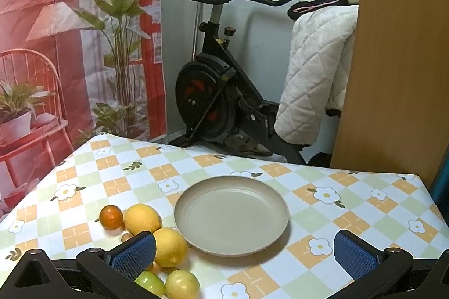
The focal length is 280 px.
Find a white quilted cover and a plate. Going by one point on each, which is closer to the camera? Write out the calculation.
White quilted cover: pixel (323, 35), depth: about 76.9 cm
Plate: pixel (227, 216), depth: about 48.0 cm
Depths: 48.0 < 76.9
Closer to the camera: plate
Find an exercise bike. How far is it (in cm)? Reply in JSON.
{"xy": [217, 100], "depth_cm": 140.0}
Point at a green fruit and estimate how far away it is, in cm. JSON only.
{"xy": [158, 285], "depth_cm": 32.1}
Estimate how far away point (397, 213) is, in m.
0.497
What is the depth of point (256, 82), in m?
1.558
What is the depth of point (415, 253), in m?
0.406
